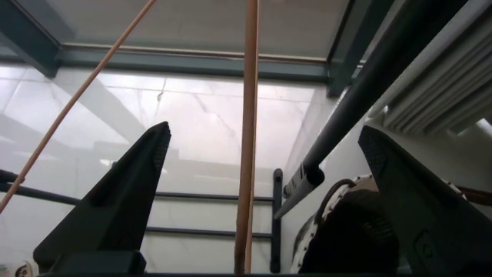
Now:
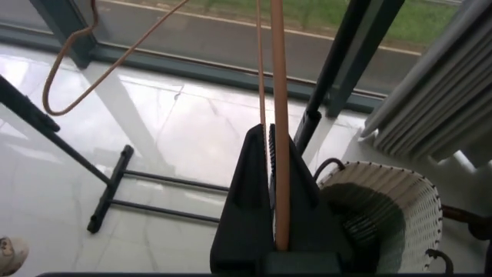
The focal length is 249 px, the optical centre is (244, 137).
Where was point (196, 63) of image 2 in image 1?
[175, 54]
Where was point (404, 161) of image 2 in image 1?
[419, 138]
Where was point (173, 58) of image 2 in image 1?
[148, 52]
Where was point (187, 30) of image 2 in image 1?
[156, 19]
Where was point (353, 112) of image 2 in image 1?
hidden
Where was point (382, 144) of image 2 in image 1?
[394, 123]
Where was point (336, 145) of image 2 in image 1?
hidden
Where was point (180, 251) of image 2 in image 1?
[188, 267]
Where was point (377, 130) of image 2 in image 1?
[386, 107]
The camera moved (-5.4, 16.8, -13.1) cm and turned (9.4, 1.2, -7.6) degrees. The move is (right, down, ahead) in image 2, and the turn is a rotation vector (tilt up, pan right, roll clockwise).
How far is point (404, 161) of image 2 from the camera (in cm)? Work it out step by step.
In image 1: (419, 138)
Lens distortion: small
With the camera's turn undone = (419, 138) rotated by (-9.4, -1.2, 7.6) degrees = (411, 202)
Disparity in y = 202 - 161 = 41 px
Pixels from centre = 202 - 137 = 65 px
Depth = (focal length * move down - pixels from centre * move ahead) / disparity = (249 * 16.8 - 65 * (-13.1)) / 41 = (4183.2 - (-851.5)) / 41 = 5034.7 / 41 = 122.8 cm
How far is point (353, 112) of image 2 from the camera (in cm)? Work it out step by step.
In image 1: hidden, so can't triangulate
Estimated depth: about 135.9 cm
